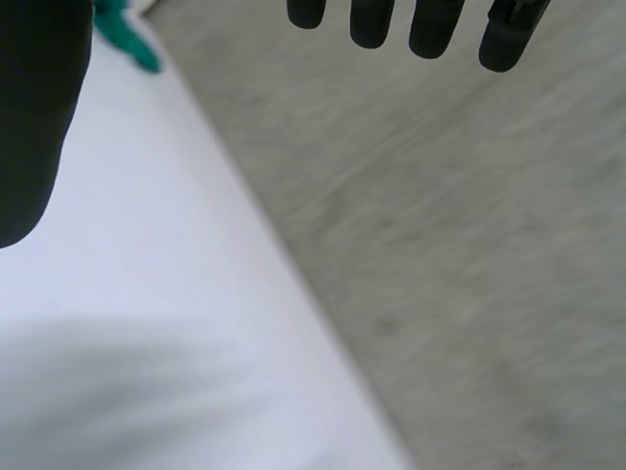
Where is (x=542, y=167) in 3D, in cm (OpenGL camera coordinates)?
(28.2, 8.4, -58.3)

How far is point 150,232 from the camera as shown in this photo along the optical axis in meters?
0.400

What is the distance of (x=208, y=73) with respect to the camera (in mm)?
825

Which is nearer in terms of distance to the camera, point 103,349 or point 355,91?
point 103,349

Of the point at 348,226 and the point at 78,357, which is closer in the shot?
the point at 78,357

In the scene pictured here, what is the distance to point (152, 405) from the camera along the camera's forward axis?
0.911 feet

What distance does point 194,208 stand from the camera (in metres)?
0.513

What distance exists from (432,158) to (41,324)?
0.524 m

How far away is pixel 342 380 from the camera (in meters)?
0.578

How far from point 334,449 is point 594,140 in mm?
462

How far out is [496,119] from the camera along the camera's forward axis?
0.613 m

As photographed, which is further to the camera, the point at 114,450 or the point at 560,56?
the point at 560,56

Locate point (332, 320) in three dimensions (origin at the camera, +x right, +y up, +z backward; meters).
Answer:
(0.027, -0.118, -0.654)

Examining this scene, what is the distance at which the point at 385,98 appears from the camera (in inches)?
26.77

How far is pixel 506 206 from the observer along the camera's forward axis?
591mm

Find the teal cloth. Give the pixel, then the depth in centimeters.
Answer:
(126, 33), 61.8 centimeters

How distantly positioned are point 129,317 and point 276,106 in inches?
20.64

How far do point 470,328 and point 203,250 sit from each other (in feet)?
1.115
